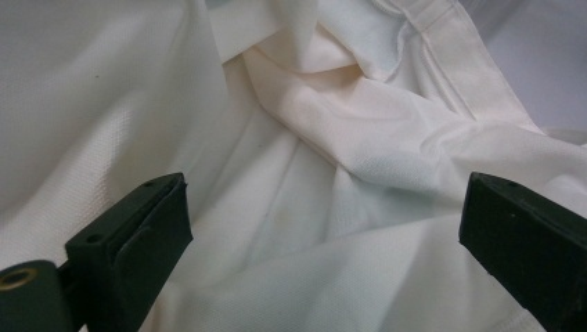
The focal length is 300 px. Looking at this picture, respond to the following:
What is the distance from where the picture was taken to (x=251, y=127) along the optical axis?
0.20 meters

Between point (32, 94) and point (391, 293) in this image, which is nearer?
point (32, 94)

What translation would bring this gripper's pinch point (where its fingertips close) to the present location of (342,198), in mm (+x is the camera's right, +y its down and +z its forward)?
(15, 9, 37)

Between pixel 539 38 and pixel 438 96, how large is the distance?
230mm

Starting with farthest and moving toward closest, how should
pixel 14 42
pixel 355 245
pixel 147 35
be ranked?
pixel 355 245 → pixel 147 35 → pixel 14 42

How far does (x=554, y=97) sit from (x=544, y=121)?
1.44 inches

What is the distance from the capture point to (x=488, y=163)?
0.16 metres

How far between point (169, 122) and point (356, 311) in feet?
0.36

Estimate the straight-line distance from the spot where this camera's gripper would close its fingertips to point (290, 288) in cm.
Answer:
4.5

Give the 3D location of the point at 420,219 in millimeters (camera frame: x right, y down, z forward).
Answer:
(69, 29, 163)

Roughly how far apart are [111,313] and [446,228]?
0.13m

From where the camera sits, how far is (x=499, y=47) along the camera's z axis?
0.966 feet

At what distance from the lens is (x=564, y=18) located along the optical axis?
0.34m

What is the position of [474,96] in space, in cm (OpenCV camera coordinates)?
(10.8, -4.2, 17.9)

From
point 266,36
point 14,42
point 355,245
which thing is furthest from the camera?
point 266,36

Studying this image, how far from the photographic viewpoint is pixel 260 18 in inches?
6.23

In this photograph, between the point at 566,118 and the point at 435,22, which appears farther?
the point at 566,118

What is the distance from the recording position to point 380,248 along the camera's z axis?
132mm

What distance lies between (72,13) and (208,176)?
0.334ft

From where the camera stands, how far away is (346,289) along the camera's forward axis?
0.12 metres

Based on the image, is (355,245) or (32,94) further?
(355,245)

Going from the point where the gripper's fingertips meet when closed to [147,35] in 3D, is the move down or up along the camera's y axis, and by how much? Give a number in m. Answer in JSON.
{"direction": "up", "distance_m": 0.057}

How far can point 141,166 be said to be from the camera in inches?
4.60

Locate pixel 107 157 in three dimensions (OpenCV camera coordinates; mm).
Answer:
(-59, -3, 94)

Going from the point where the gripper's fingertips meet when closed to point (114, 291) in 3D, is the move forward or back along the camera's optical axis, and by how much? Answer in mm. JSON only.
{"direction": "back", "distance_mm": 54}

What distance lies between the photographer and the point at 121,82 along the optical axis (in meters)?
0.11

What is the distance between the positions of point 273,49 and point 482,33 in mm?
241
